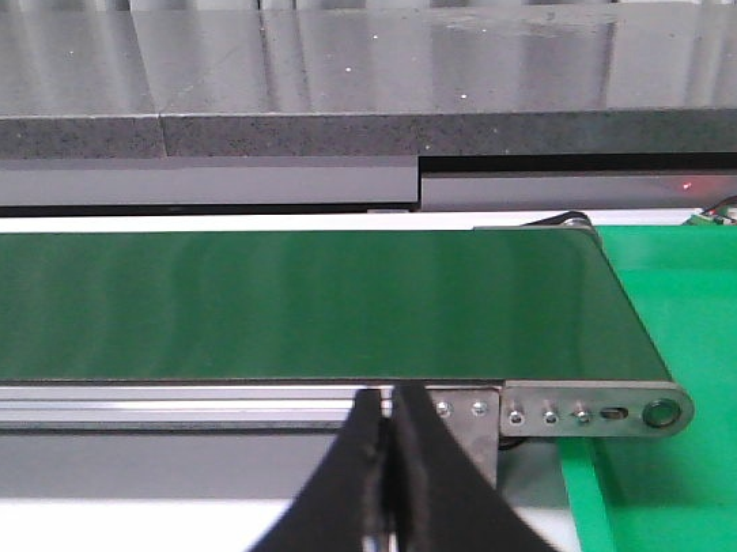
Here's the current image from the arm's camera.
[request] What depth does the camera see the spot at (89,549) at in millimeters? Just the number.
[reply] 312
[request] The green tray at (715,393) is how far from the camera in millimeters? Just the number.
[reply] 380
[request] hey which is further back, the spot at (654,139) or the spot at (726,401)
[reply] spot at (654,139)
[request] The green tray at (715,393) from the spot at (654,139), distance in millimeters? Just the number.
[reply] 259
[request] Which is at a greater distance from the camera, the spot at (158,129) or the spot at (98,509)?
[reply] spot at (158,129)
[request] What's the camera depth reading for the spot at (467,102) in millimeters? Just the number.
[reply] 579
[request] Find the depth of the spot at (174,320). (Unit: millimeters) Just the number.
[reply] 345
